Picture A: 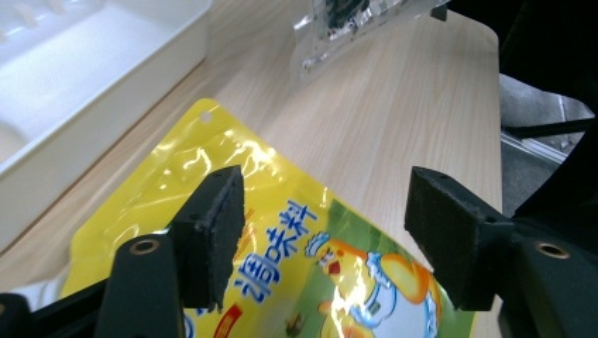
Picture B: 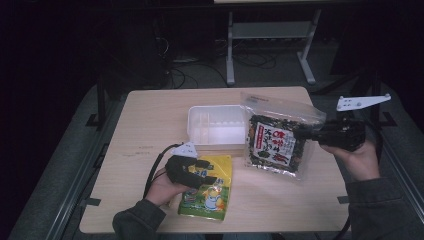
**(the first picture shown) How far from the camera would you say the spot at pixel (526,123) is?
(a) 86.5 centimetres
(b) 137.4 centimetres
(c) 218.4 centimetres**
(b)

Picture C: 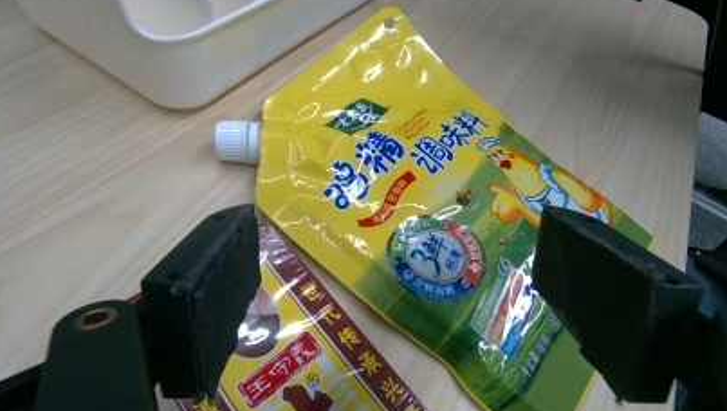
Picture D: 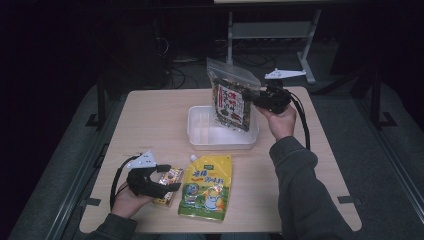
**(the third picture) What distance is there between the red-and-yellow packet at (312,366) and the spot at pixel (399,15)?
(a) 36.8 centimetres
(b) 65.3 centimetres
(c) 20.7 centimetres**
(c)

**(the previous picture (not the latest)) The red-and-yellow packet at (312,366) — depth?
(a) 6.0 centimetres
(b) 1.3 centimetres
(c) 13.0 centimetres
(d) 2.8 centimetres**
(c)

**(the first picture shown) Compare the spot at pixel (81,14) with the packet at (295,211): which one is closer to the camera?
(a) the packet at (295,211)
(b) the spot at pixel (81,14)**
(a)

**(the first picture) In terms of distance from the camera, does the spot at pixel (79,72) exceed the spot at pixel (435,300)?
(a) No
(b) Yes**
(b)

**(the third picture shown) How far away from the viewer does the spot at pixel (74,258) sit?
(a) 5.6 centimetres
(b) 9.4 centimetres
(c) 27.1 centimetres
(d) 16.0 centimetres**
(d)

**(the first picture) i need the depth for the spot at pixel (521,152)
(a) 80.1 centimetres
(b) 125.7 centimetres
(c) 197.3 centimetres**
(b)

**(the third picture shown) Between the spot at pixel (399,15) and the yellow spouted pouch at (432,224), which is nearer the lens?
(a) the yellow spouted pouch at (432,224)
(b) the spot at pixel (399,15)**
(a)

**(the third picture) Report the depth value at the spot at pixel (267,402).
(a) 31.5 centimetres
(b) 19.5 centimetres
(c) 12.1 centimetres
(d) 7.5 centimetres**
(c)

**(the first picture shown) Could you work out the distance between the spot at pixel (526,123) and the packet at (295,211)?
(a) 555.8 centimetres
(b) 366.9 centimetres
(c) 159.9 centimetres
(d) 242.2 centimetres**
(c)

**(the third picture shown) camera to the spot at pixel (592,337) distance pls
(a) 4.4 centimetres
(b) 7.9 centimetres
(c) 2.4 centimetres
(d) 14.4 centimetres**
(b)

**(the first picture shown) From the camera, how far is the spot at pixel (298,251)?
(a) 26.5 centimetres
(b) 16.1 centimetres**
(b)

